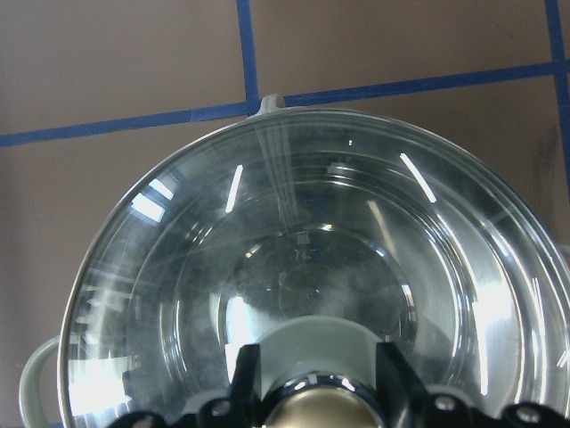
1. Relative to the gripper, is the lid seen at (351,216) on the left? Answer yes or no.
No.
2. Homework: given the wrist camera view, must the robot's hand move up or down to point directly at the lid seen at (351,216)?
up
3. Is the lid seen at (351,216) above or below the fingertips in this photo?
Above.
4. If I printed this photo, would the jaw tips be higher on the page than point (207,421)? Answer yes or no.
Yes.
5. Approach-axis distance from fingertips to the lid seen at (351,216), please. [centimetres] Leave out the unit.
11.4
